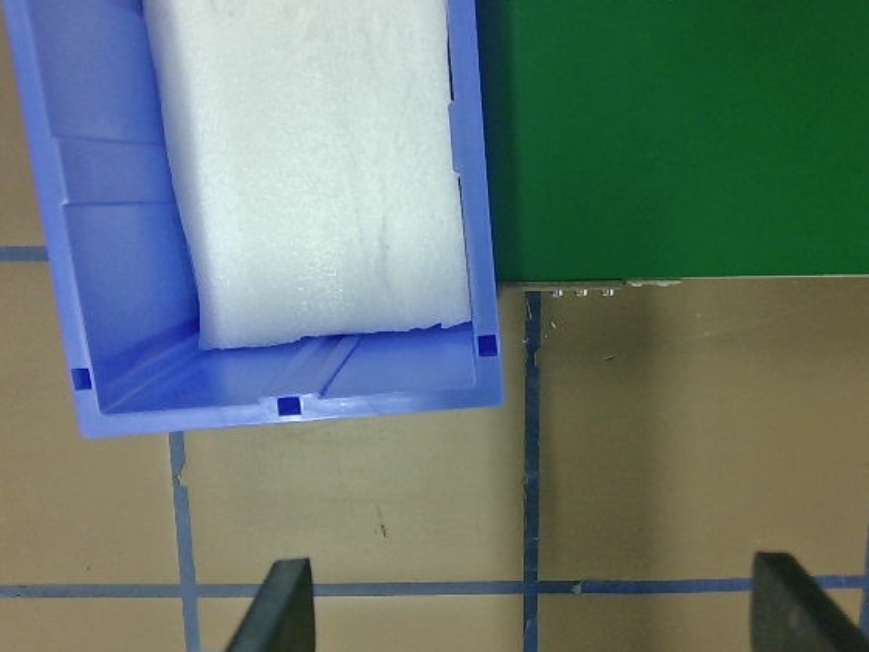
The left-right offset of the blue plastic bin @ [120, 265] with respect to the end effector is 18.9 cm left.
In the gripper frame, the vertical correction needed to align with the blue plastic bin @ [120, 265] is 6.0 cm up.
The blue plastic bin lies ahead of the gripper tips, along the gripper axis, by 20.5 cm.
